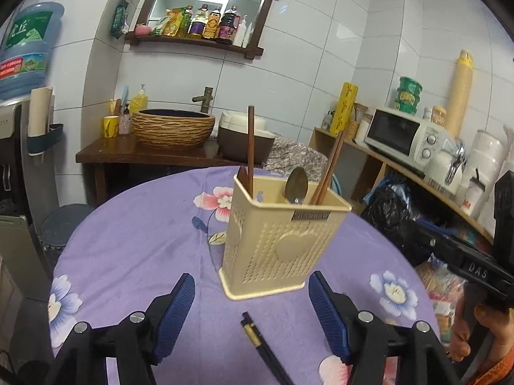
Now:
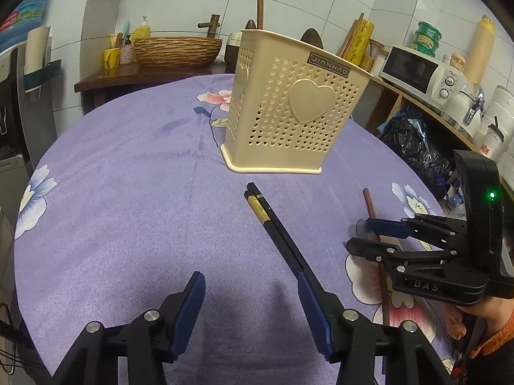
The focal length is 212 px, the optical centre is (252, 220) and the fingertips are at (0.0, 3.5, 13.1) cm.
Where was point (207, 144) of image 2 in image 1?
[207, 268]
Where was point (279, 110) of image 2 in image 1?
[267, 258]
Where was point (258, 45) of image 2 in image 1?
[249, 213]
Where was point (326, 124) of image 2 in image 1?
[308, 256]
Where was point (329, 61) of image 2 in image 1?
[311, 213]
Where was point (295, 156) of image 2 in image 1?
[281, 282]
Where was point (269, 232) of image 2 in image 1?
[261, 355]
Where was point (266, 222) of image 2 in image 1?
[258, 347]
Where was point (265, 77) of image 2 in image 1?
[256, 239]
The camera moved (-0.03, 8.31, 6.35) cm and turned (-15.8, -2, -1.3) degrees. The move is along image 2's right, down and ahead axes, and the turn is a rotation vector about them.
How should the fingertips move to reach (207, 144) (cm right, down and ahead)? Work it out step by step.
In image 1: (207, 268)
Lens distortion: too large to triangulate
Depth ~ 25.7 cm
Right of the camera ~ -5.7 cm
Down from the camera ~ -9.9 cm
From the fingertips = (right, down, depth) - fingertips = (-5.7, -9.9, 25.7) - (0.0, 3.5, 13.1) = (-5.7, -13.4, 12.6) cm
Between the fingers? no
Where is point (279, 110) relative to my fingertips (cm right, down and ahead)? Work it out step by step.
In image 1: (267, 258)
Lens distortion: too large to triangulate
Depth ~ 18.4 cm
Right of the camera ~ 2.6 cm
Down from the camera ~ -10.6 cm
From the fingertips = (right, down, depth) - fingertips = (2.6, -10.6, 18.4) - (0.0, 3.5, 13.1) = (2.6, -14.1, 5.3) cm
Between the fingers? no
